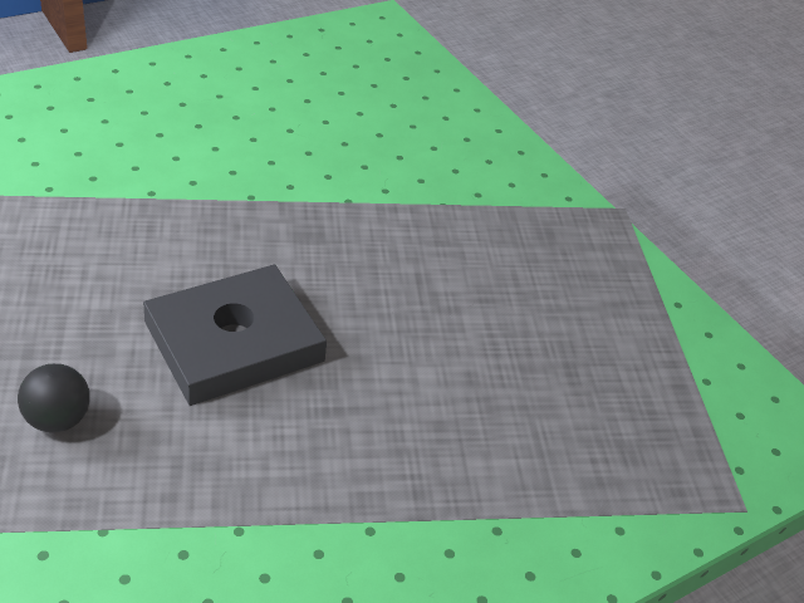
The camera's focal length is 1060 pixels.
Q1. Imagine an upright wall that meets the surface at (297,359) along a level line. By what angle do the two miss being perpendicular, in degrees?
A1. 90°

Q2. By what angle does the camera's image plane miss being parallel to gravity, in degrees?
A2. 44°

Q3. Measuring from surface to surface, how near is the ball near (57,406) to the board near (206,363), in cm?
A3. 5 centimetres

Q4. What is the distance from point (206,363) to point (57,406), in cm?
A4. 9 centimetres

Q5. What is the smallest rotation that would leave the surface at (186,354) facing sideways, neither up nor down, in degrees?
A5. 90°

